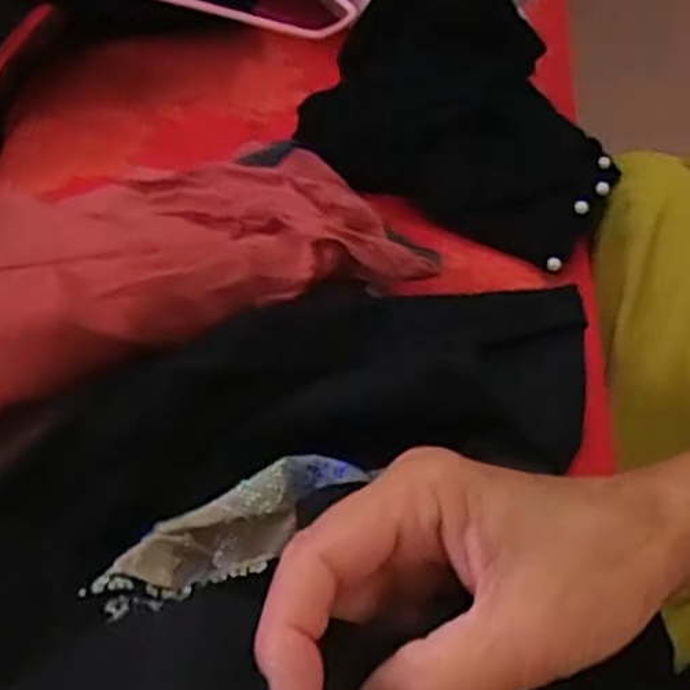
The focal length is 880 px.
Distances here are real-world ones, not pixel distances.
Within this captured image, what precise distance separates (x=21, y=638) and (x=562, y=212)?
37.9 cm

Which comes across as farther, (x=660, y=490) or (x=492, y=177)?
(x=492, y=177)

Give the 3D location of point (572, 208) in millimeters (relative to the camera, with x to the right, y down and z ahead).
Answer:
(141, -85, 542)

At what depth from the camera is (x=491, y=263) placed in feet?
1.775

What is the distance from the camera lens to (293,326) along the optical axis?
17.58 inches

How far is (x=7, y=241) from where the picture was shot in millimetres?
441

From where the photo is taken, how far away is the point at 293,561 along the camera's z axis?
0.248 metres

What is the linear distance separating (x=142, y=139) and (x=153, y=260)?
0.673 feet

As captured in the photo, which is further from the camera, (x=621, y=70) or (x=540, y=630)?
(x=621, y=70)

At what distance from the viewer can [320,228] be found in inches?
18.17

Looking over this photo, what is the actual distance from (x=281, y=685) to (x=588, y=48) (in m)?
1.432

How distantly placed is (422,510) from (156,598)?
15.8cm

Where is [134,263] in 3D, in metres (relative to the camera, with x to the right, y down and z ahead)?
(-0.107, -0.042, 0.442)

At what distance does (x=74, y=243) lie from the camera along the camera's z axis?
1.460ft

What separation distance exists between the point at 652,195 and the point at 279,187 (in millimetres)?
244

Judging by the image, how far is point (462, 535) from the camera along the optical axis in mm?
258

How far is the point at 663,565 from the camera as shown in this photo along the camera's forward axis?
263 mm

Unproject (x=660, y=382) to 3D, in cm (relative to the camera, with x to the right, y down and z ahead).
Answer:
(17.9, 2.1, 50.6)

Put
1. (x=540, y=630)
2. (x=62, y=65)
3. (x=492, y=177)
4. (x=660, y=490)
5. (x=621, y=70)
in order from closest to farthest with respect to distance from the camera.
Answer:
(x=540, y=630) < (x=660, y=490) < (x=492, y=177) < (x=62, y=65) < (x=621, y=70)

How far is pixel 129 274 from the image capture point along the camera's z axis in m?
0.435

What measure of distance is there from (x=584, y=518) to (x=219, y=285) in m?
0.242

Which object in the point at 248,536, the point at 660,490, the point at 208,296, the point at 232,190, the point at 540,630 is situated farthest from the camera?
the point at 232,190
